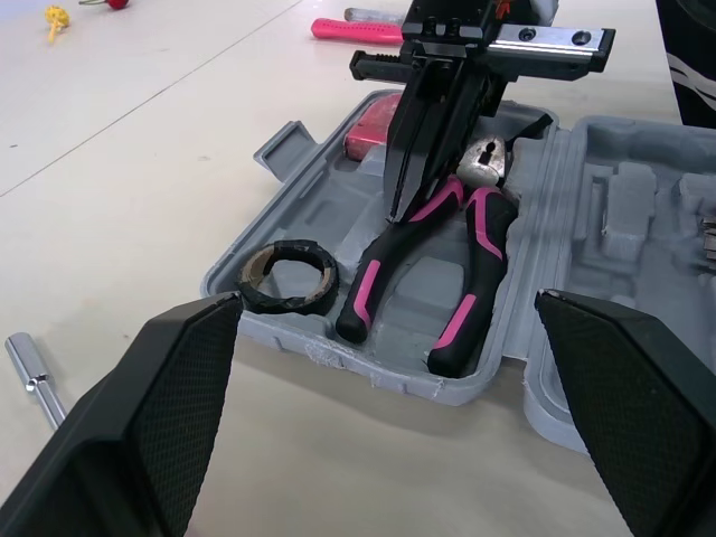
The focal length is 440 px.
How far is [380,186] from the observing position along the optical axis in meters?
0.23

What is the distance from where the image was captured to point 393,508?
12.4 centimetres

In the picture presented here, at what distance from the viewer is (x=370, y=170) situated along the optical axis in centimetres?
23.5

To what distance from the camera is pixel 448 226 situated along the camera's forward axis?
20.7cm

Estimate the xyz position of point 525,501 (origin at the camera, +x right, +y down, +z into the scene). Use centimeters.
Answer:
(4.8, 6.6, 12.2)

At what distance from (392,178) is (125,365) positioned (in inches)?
6.01

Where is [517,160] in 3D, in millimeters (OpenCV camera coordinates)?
(86, -58, 231)

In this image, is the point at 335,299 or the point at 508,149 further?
the point at 508,149

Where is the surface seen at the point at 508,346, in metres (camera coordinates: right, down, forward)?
(0.052, 0.026, 0.148)

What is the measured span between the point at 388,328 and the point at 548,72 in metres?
0.12

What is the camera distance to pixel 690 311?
16.2 centimetres

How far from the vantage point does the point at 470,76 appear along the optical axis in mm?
192

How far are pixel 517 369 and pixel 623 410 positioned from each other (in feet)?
0.28

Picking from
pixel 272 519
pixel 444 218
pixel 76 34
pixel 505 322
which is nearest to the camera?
pixel 272 519

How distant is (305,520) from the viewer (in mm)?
123

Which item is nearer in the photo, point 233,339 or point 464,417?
point 233,339

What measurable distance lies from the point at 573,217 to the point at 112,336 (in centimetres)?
20.3

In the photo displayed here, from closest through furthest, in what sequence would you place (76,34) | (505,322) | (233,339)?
(233,339) → (505,322) → (76,34)

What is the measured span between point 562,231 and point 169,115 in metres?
0.28

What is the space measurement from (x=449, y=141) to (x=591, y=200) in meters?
0.07

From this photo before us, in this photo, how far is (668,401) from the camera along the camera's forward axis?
0.199 feet

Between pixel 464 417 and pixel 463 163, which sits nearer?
pixel 464 417

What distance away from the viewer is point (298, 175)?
225 millimetres
